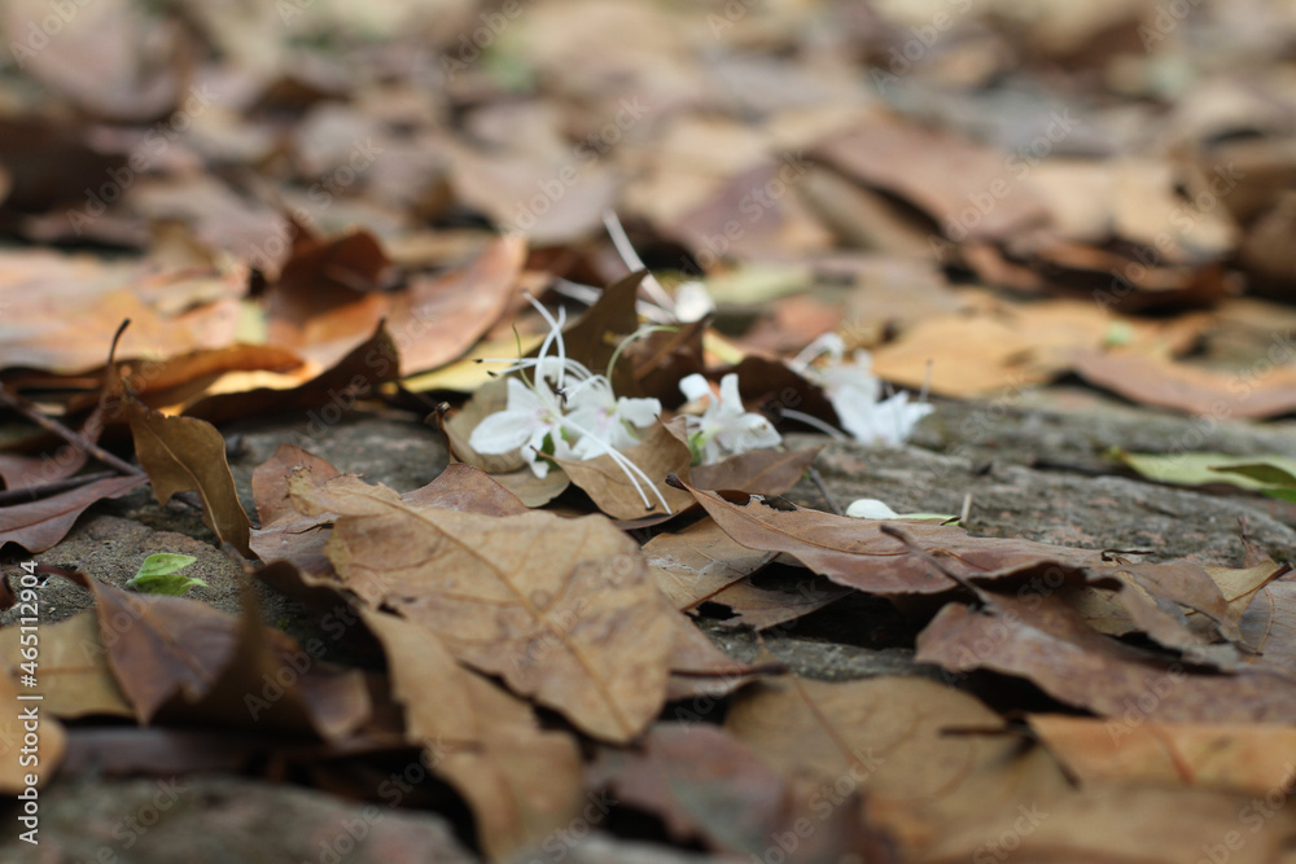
Q: how far away is the tiny green sprout from the camera in this shot
Reply in plain English.
A: From where the picture was taken, the tiny green sprout is about 24.2 cm away.
Q: If you measured straight from the white flower at (567, 415) to the tiny green sprout at (163, 575) with a ruler, what would you get? Reply in plain English.
A: A string stretched from the white flower at (567, 415) to the tiny green sprout at (163, 575) would measure 8.7 cm.
Q: Range to the dry brown leaf at (888, 553)? Reply in plain English.
A: The depth at the dry brown leaf at (888, 553) is 23.6 cm.
